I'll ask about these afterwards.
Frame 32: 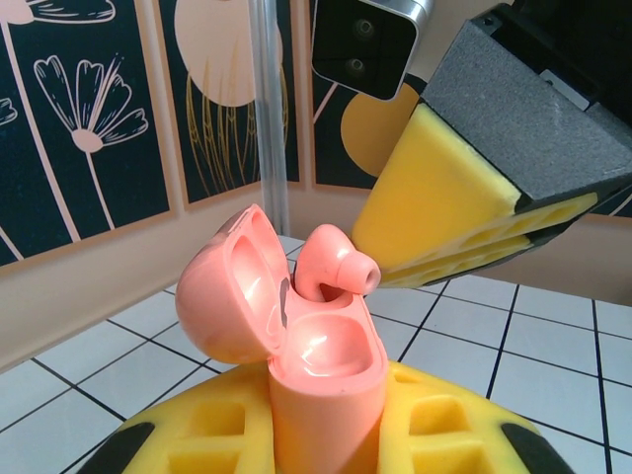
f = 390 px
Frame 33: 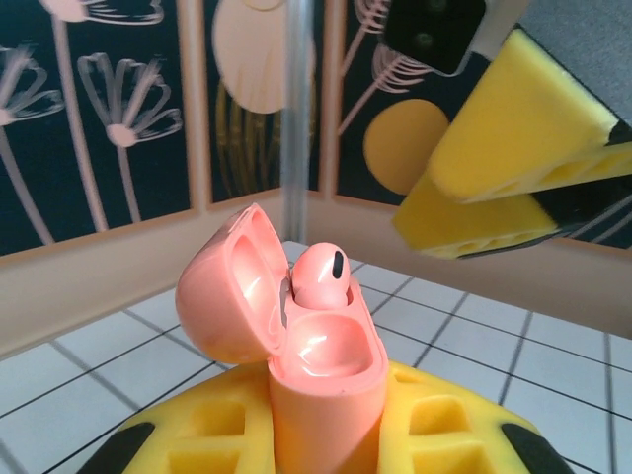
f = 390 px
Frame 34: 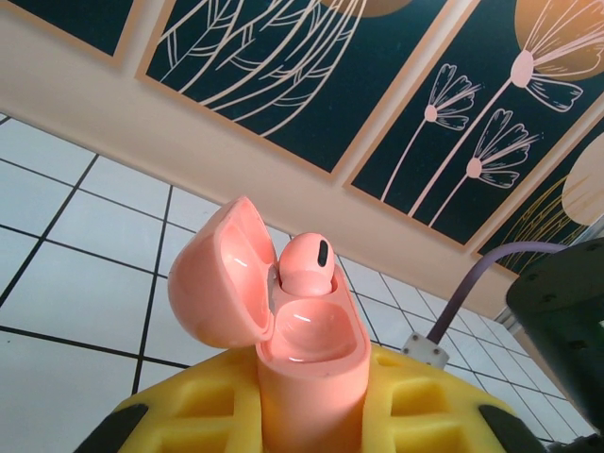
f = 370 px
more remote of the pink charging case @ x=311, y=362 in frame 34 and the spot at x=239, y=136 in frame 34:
The spot at x=239, y=136 in frame 34.
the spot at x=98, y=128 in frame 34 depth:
514 mm.
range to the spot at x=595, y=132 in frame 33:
84 mm.
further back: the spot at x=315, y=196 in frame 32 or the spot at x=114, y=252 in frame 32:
The spot at x=315, y=196 in frame 32.
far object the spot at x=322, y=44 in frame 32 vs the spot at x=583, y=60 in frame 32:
The spot at x=322, y=44 in frame 32.
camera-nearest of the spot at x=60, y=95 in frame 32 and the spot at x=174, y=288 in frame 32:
The spot at x=60, y=95 in frame 32.
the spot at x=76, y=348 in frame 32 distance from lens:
502 mm.
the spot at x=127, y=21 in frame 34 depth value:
457 mm.
